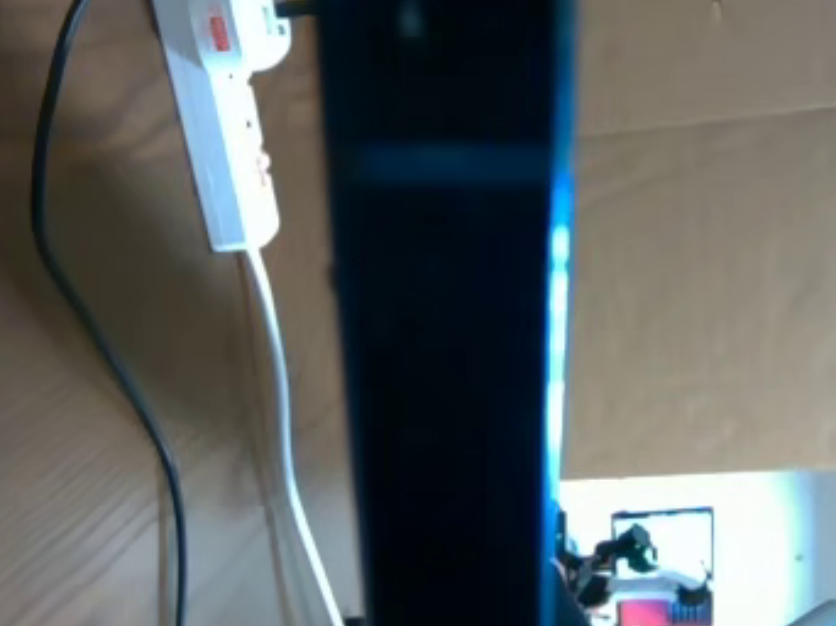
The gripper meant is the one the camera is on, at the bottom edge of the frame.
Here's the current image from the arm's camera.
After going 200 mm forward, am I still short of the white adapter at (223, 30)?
Yes

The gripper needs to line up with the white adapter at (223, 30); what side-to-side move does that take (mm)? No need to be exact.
Left: 140 mm

